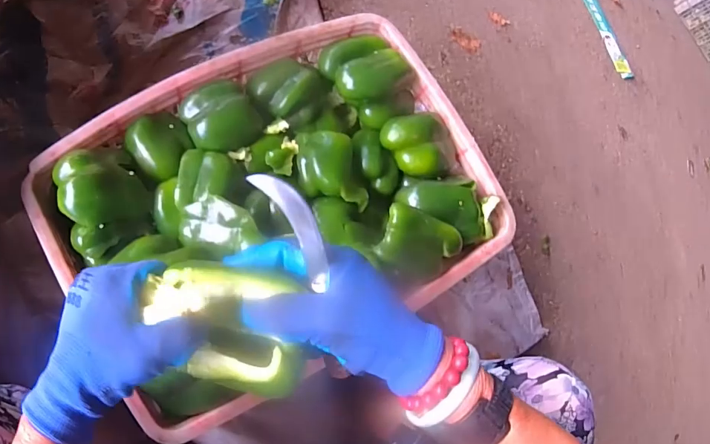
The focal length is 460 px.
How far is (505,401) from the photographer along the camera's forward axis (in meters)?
0.30

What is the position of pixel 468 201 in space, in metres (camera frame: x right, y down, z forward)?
(0.140, -0.030, 0.560)

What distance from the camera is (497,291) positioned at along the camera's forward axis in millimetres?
875

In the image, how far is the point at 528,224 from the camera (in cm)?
94.6

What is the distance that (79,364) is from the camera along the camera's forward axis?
0.23 meters

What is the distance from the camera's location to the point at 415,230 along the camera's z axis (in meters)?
0.49

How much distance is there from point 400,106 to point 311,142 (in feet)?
0.55

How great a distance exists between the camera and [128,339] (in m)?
0.24

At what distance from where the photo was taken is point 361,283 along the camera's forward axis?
0.30 meters

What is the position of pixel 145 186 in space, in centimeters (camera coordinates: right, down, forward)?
(-22.4, -4.6, 46.3)

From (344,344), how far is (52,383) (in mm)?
191

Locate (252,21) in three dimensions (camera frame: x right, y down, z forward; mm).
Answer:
(-183, -410, 839)

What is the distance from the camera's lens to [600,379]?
3.098 feet

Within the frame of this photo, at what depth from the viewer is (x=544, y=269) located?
3.091ft
